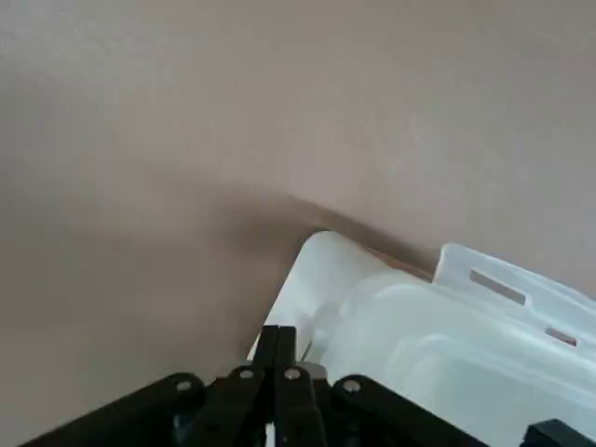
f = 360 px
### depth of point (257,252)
0.249 meters

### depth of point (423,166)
0.258 meters

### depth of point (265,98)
0.224 meters

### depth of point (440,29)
0.236 meters

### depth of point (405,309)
0.139 meters

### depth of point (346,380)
0.105 meters

